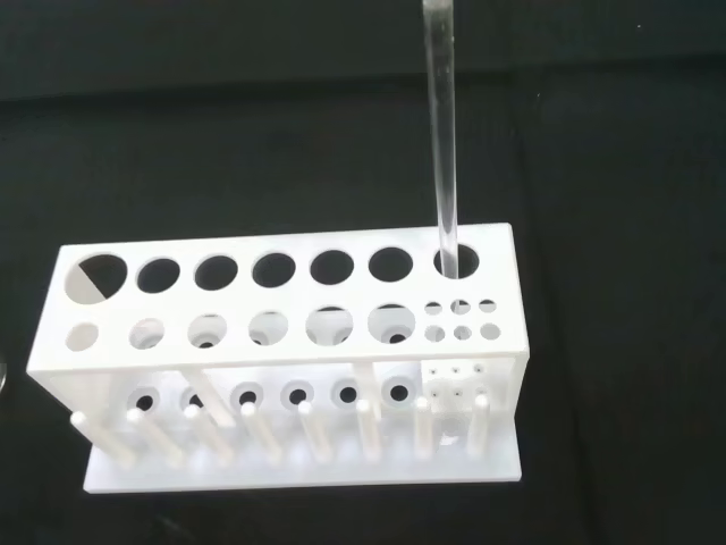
Is point 313,240 nearer to the point the photo was taken from than point 70,58?

Yep

How far is point 166,259 located from point 559,216? No need to be exact.

~10 inches

From the camera's point of view, is point 453,156 more than 4 inches away?

Yep

camera-to-point 667,177 minus camera-to-point 166,259? No need to be exact.

~4 inches

How far does the camera sit from point 559,216? No need to be exact.

~17 inches

